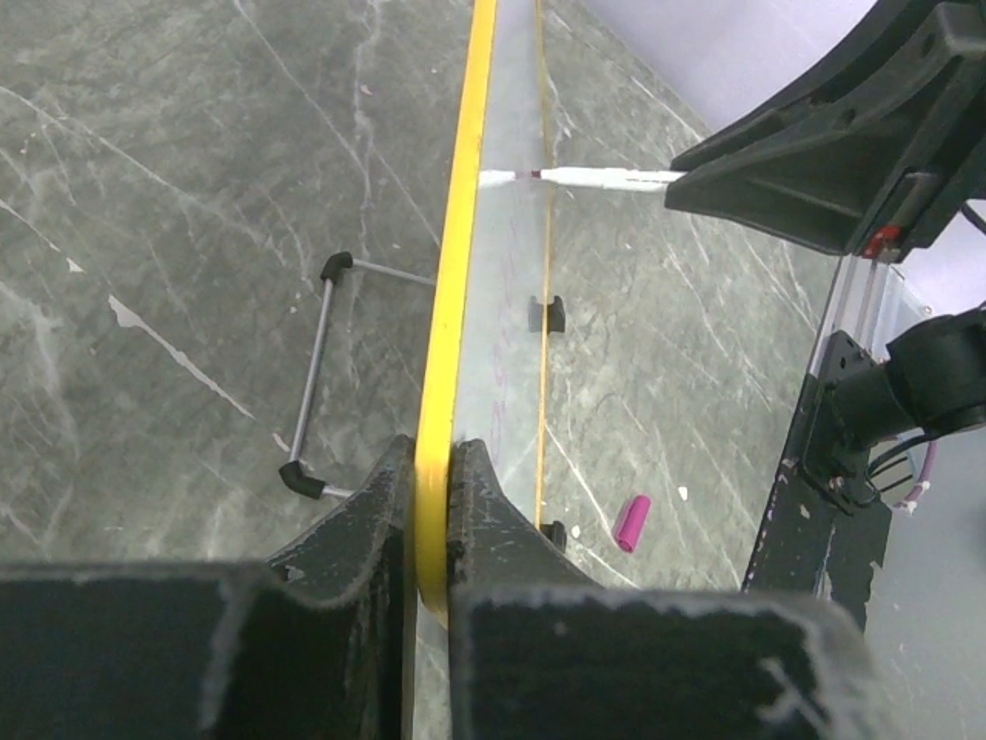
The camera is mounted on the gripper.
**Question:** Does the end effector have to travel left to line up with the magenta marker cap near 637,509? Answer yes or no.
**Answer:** No

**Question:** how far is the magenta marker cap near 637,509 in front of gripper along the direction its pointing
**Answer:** 137 mm

